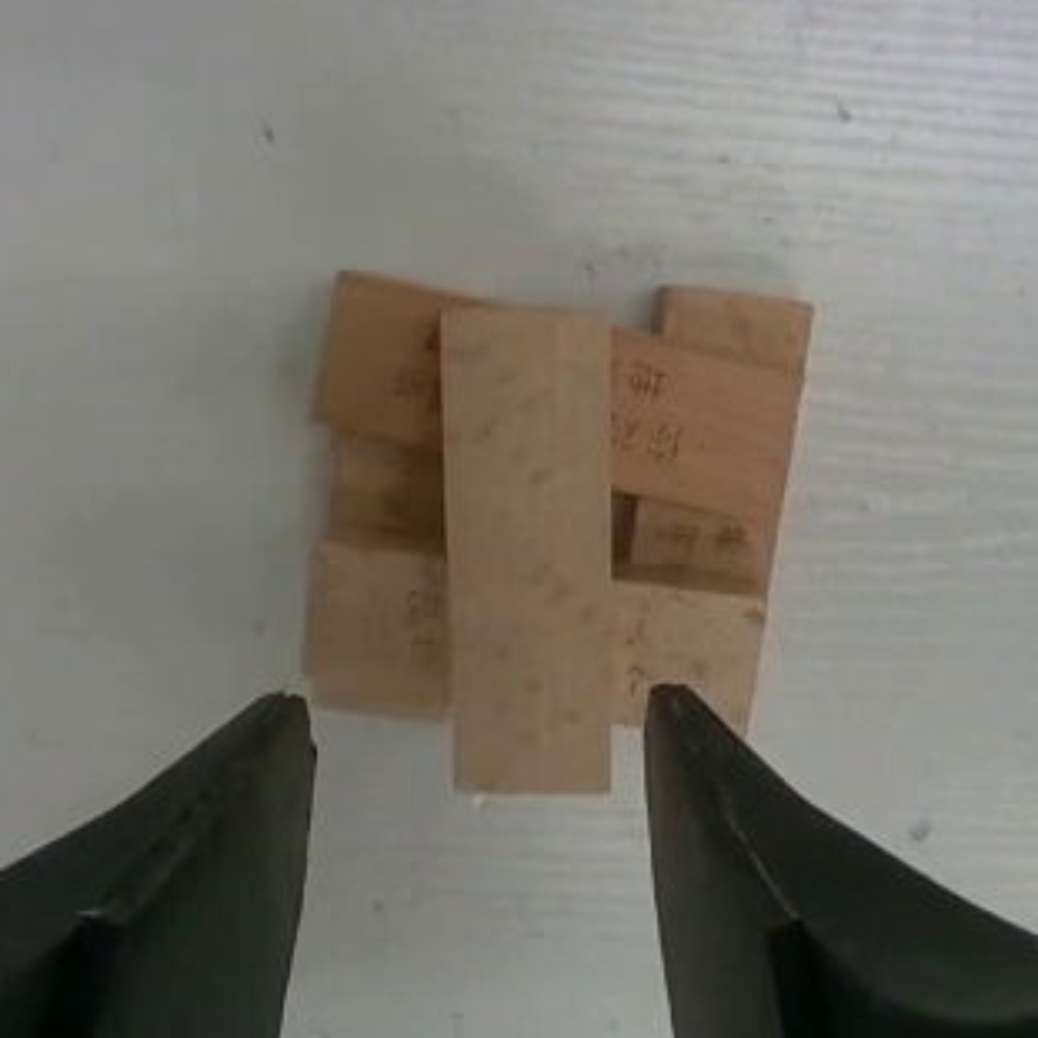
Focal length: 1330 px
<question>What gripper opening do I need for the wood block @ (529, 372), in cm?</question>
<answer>2.4 cm</answer>
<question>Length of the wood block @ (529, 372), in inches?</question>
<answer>2.9 in</answer>
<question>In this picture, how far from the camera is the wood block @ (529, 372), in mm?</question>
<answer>191 mm</answer>
